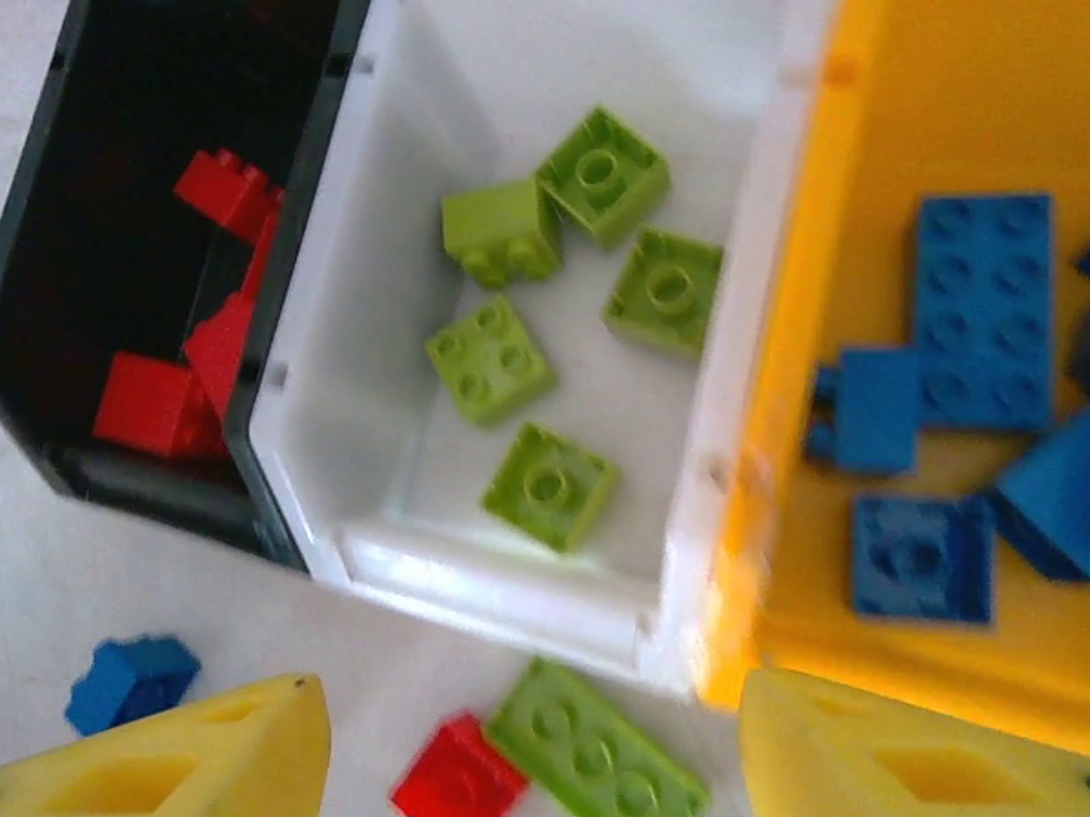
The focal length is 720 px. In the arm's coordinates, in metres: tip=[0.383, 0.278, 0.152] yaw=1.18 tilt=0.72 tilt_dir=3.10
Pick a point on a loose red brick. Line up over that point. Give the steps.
Loose red brick: pixel (459, 786)
Spot straight below the gripper: (637, 651)
Error right in the image ≈ -0.060 m
Error up in the image ≈ -0.042 m
Image right, in the arm's axes = (cos(yaw), sin(yaw)) = (cos(1.18), sin(1.18)) = (0.381, 0.925)
Image up, in the arm's axes = (-sin(yaw), cos(yaw)) = (-0.925, 0.381)
Move = error right × image right + error up × image up = -0.060 × (0.381, 0.925) + (-0.042) × (-0.925, 0.381) = (0.016, -0.072) m
New position = tip + move = (0.383, 0.278) + (0.016, -0.072) = (0.399, 0.206) m
Length of the move = √(0.016² + (-0.072)²) = 0.074 m
Lined up before moving (within 0.02 m)? 0.074 ≥ 0.02, so no
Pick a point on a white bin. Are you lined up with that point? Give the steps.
White bin: pixel (492, 566)
Spot straight below the gripper: (637, 651)
Error right in the image ≈ -0.039 m
Error up in the image ≈ 0.022 m
Image right, in the arm's axes = (cos(yaw), sin(yaw)) = (cos(1.18), sin(1.18)) = (0.381, 0.925)
Image up, in the arm's axes = (-sin(yaw), cos(yaw)) = (-0.925, 0.381)
Move = error right × image right + error up × image up = -0.039 × (0.381, 0.925) + 0.022 × (-0.925, 0.381) = (-0.035, -0.028) m
New position = tip + move = (0.383, 0.278) + (-0.035, -0.028) = (0.348, 0.250) m
Length of the move = √((-0.035)² + (-0.028)²) = 0.045 m
Lined up (within 0.02 m)? 0.045 ≥ 0.02, so no
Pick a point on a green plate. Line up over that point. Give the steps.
Green plate: pixel (597, 761)
Spot straight below the gripper: (637, 651)
Error right in the image ≈ -0.019 m
Error up in the image ≈ -0.035 m
Image right, in the arm's axes = (cos(yaw), sin(yaw)) = (cos(1.18), sin(1.18)) = (0.381, 0.925)
Image up, in the arm's axes = (-sin(yaw), cos(yaw)) = (-0.925, 0.381)
Move = error right × image right + error up × image up = -0.019 × (0.381, 0.925) + (-0.035) × (-0.925, 0.381) = (0.025, -0.031) m
New position = tip + move = (0.383, 0.278) + (0.025, -0.031) = (0.408, 0.247) m
Length of the move = √(0.025² + (-0.031)²) = 0.040 m
Lined up before moving (within 0.02 m)? 0.040 ≥ 0.02, so no
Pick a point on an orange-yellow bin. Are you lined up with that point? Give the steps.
Orange-yellow bin: pixel (892, 110)
Spot straight below the gripper: (637, 651)
Error right in the image ≈ 0.074 m
Error up in the image ≈ 0.138 m
Image right, in the arm's axes = (cos(yaw), sin(yaw)) = (cos(1.18), sin(1.18)) = (0.381, 0.925)
Image up, in the arm's axes = (-sin(yaw), cos(yaw)) = (-0.925, 0.381)
Move = error right × image right + error up × image up = 0.074 × (0.381, 0.925) + 0.138 × (-0.925, 0.381) = (-0.099, 0.121) m
New position = tip + move = (0.383, 0.278) + (-0.099, 0.121) = (0.284, 0.399) m
Length of the move = √((-0.099)² + 0.121²) = 0.156 m
Lined up (within 0.02 m)? 0.156 ≥ 0.02, so no
